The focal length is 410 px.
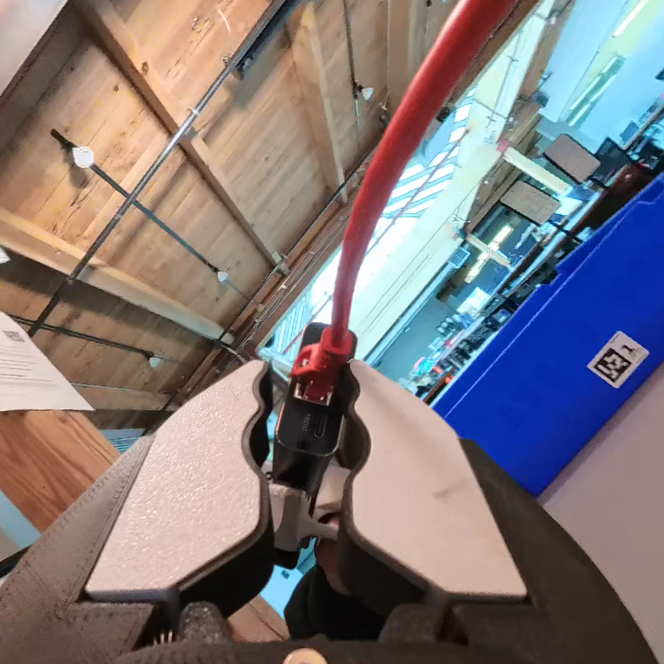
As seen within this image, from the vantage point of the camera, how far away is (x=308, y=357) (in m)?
0.138

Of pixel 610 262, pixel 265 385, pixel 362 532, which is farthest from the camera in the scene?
pixel 610 262

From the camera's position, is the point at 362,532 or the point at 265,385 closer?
the point at 362,532

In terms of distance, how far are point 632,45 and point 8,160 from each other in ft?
22.179

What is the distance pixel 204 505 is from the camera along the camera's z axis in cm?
7.1

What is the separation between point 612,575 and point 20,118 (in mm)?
3167

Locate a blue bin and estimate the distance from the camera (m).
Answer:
(609, 352), 0.362 m

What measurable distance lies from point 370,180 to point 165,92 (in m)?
3.172

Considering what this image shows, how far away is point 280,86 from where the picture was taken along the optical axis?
397.6 cm

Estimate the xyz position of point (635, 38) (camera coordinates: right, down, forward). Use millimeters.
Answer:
(3526, -3324, 5664)

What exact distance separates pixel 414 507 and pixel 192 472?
0.147 feet

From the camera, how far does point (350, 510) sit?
7.2 cm

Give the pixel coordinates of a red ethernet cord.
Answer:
(409,130)

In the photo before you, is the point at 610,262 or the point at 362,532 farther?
the point at 610,262

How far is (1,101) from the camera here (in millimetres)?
2234

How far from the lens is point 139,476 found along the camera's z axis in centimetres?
7.7

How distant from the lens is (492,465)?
0.086m

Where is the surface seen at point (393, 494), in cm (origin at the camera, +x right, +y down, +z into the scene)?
(1.2, 3.2, 7.6)

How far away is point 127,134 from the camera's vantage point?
9.825ft
